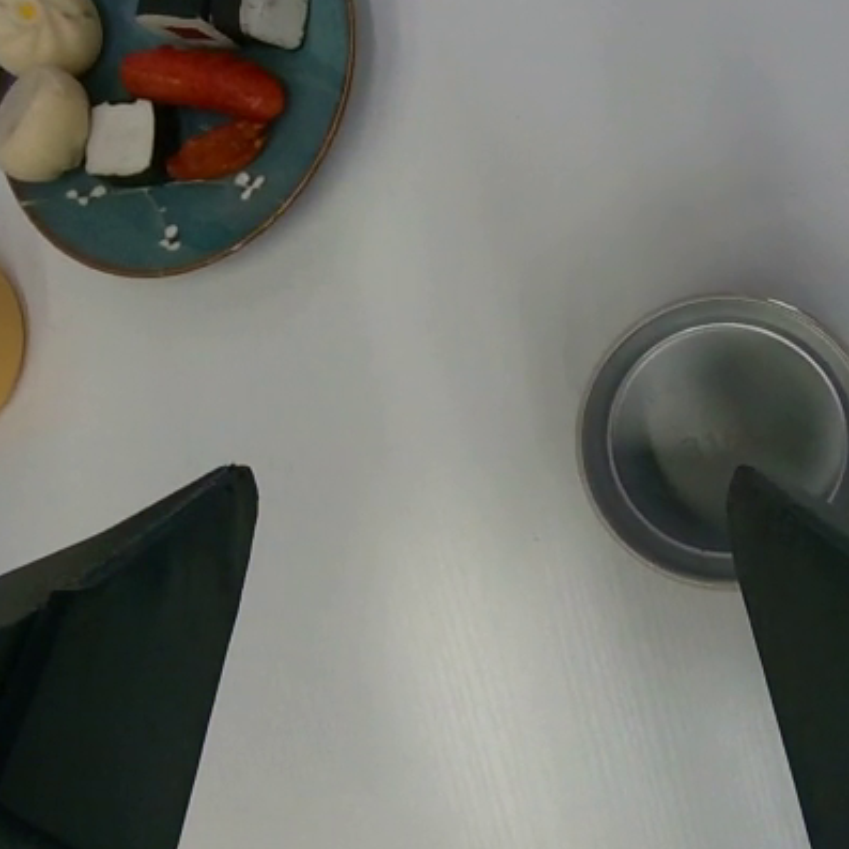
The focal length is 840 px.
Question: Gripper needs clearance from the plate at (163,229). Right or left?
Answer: Right

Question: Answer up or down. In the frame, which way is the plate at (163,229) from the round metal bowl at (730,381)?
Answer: Up

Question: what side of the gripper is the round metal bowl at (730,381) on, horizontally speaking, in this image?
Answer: Right

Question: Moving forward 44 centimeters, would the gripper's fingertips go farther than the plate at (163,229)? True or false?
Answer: True

